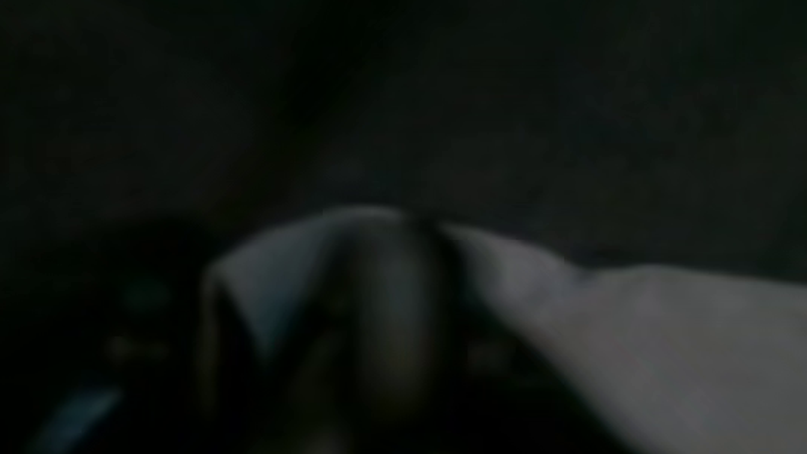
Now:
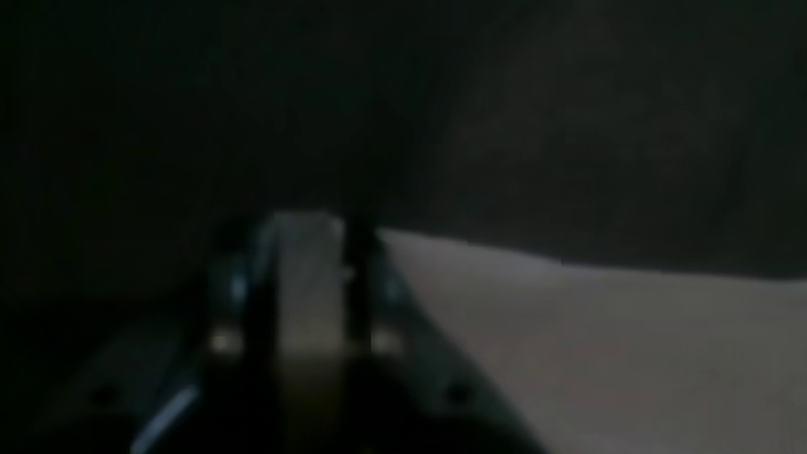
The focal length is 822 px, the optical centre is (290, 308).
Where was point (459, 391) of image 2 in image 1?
on the gripper
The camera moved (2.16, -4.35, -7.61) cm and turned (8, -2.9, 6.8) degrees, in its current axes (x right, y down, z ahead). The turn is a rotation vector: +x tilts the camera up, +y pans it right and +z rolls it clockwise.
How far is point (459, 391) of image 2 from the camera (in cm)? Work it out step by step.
Same point in image 1: it moves with the camera, so can't triangulate
Depth ≈ 8.4 cm
